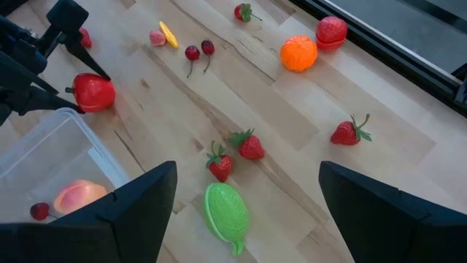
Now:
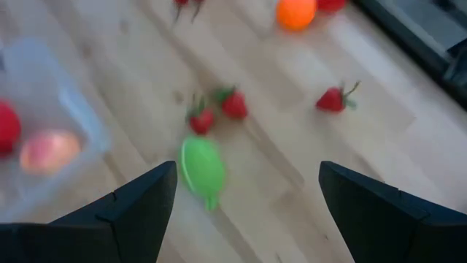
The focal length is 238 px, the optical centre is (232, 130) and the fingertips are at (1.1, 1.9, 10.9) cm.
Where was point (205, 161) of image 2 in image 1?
[228, 205]
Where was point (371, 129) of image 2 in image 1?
[390, 159]
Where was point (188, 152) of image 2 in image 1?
[211, 198]
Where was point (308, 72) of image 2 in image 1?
[318, 109]
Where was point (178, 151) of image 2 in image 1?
[202, 198]
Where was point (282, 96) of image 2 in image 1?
[296, 135]
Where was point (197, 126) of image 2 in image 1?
[218, 172]
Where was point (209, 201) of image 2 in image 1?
[236, 246]
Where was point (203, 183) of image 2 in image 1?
[228, 227]
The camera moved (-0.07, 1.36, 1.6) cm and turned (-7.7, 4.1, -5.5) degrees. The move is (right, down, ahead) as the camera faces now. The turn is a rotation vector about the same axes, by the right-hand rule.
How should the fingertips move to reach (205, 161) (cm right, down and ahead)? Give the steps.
Match in image 1: (228, 205)
Lens distortion: small
Corrected for the turn = (228, 205) rotated by (7.7, -4.1, 5.5) degrees = (206, 170)
Disparity in y = 170 − 161 = 9 px, too small to triangulate
Depth by eye ≈ 26.1 cm
Right of the camera = (x − centre x) × depth ÷ focal length = (205 − 232) × 26.1 ÷ 238 = -3.0 cm
Down from the camera = (y − centre y) × depth ÷ focal length = (161 − 130) × 26.1 ÷ 238 = 3.4 cm
Offset = (right, down, depth) − fingertips = (-3.0, 3.4, 26.1) − (1.1, 1.9, 10.9) = (-4.1, 1.5, 15.2) cm
Between the fingers? no
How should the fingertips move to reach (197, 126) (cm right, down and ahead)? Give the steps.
Match in image 1: (218, 172)
Lens distortion: small
Corrected for the turn = (218, 172) rotated by (7.7, -4.1, 5.5) degrees = (199, 137)
Disparity in y = 137 − 126 = 11 px
Pixels from centre = 137 − 130 = 7 px
Depth = (focal length × move down − pixels from centre × move ahead) ÷ disparity = (238 × 1.36 − 7 × 1.6) ÷ 11 = (323.68 − 11.2) ÷ 11 = 312.48 ÷ 11 = 28.4 cm
Right of the camera = (x − centre x) × depth ÷ focal length = (197 − 232) × 28.4 ÷ 238 = -4.2 cm
Down from the camera = (y − centre y) × depth ÷ focal length = (126 − 130) × 28.4 ÷ 238 = -0.5 cm
Offset = (right, down, depth) − fingertips = (-4.2, -0.5, 28.4) − (1.1, 1.9, 10.9) = (-5.3, -2.4, 17.5) cm
Between the fingers? no
